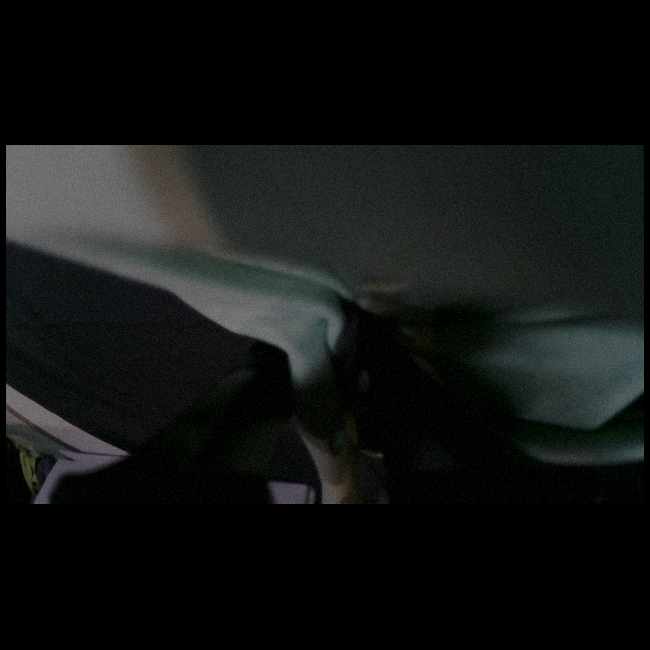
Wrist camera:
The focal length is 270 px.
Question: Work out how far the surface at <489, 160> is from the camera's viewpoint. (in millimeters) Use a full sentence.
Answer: As far as I can tell, the surface at <489, 160> is 64 mm from the camera.

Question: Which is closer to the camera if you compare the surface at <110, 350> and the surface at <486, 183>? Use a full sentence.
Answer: Between the surface at <110, 350> and the surface at <486, 183>, the one more in the foreground is the surface at <486, 183>.

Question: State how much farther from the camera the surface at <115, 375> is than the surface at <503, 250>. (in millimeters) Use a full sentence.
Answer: Subtracting the depth of the surface at <503, 250> from that of the surface at <115, 375> gives 121 mm.

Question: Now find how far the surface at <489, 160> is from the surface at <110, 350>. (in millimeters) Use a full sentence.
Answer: The segment joining the surface at <110, 350> and the surface at <489, 160> has a length of 216 mm.

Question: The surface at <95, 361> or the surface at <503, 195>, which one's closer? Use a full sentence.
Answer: In this photo, of the surface at <503, 195> and the surface at <95, 361>, the one closer to the camera is the surface at <503, 195>.

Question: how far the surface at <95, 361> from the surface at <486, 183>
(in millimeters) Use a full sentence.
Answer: The straight-line distance between the surface at <95, 361> and the surface at <486, 183> is 246 mm.

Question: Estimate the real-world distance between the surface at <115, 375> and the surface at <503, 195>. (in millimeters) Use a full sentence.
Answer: As the crow flies, the surface at <115, 375> to the surface at <503, 195> is 249 mm.

